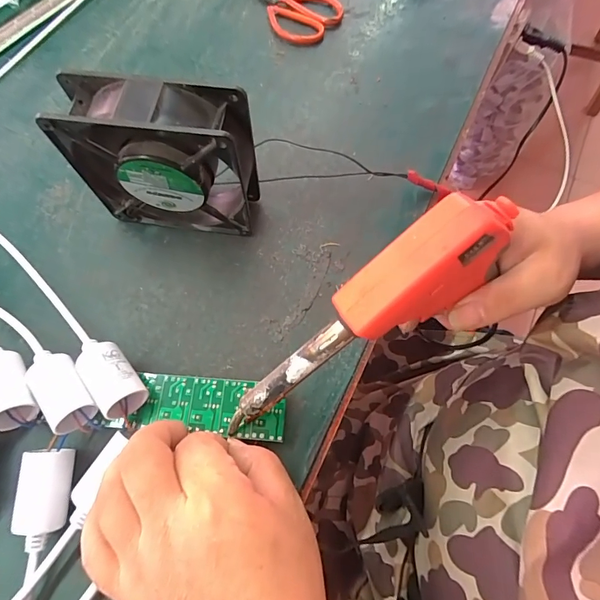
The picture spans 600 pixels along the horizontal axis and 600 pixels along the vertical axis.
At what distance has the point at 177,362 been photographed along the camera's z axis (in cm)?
28.3

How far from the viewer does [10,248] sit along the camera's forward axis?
11.11 inches

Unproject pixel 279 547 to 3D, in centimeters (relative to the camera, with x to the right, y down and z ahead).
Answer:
(-1.0, 10.7, 17.8)

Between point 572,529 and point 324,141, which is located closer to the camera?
point 572,529

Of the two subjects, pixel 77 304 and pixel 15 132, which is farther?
pixel 15 132

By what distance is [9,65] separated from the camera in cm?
39.1

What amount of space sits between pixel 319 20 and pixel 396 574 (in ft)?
1.712

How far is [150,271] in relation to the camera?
308 mm

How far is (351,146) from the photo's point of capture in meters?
0.359

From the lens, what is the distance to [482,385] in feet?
1.034

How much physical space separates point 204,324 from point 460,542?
219 mm

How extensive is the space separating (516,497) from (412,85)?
35.1cm

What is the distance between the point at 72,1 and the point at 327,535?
644mm

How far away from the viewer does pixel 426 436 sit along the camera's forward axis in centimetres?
33.7

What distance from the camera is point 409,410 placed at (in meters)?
0.369

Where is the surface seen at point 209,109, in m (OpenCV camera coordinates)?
(-0.057, -0.118, 0.232)

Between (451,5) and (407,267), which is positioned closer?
(407,267)

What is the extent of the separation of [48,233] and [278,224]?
0.197 metres

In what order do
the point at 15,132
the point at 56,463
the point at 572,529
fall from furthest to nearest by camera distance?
1. the point at 15,132
2. the point at 56,463
3. the point at 572,529

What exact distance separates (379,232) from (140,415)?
0.751 feet

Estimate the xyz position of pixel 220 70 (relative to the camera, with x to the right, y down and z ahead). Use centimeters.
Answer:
(-8.3, -24.1, 38.9)

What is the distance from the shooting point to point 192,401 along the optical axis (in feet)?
0.846

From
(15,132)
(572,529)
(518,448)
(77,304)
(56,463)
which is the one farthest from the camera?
(15,132)
